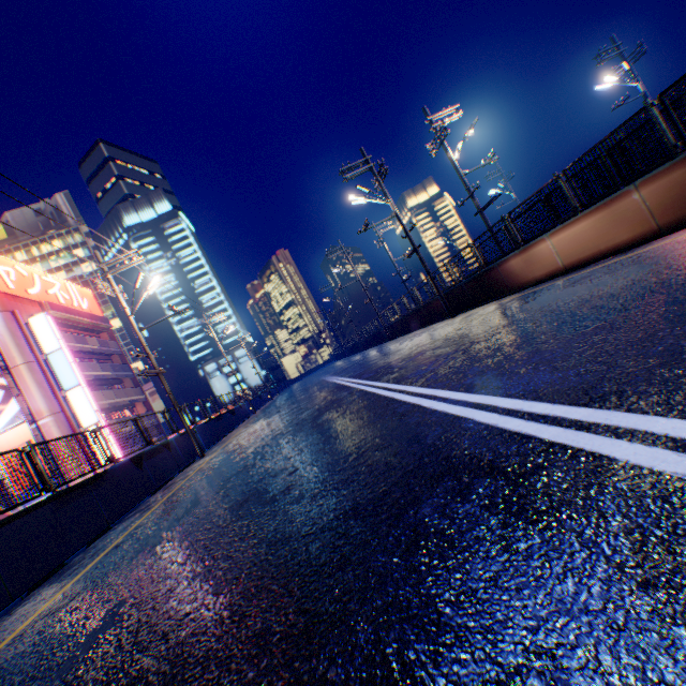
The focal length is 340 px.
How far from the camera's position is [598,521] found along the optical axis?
1.39 meters

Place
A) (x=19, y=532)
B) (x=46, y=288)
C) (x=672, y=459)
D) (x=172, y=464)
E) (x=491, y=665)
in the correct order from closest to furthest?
(x=491, y=665) < (x=672, y=459) < (x=19, y=532) < (x=172, y=464) < (x=46, y=288)

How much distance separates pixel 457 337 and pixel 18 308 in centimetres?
3574

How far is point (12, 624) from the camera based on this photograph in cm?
453

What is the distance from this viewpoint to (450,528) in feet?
5.96

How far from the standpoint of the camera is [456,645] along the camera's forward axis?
3.94 feet

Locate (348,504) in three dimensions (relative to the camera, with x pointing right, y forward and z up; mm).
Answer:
(47, 2748, -1292)

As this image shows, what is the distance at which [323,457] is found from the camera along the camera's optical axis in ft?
14.9

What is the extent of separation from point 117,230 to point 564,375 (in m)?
97.5

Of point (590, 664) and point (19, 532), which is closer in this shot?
point (590, 664)

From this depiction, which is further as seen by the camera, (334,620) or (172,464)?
(172,464)

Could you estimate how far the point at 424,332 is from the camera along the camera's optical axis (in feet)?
57.3

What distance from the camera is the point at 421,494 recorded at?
231cm

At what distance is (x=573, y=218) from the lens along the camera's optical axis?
366 inches

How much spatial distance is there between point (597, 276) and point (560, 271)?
3.89 m

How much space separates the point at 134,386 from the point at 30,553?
40.3m

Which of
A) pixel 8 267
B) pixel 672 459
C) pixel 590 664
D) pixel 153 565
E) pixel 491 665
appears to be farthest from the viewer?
pixel 8 267

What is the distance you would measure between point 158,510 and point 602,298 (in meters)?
9.02

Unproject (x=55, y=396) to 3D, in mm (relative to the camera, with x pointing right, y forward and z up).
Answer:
(-22917, 27312, -4225)

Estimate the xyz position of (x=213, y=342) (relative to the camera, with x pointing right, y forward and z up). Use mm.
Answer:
(-30054, 79812, 125)

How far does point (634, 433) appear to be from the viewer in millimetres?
1793

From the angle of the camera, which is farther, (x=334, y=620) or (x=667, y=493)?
(x=334, y=620)

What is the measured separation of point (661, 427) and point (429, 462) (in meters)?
1.45
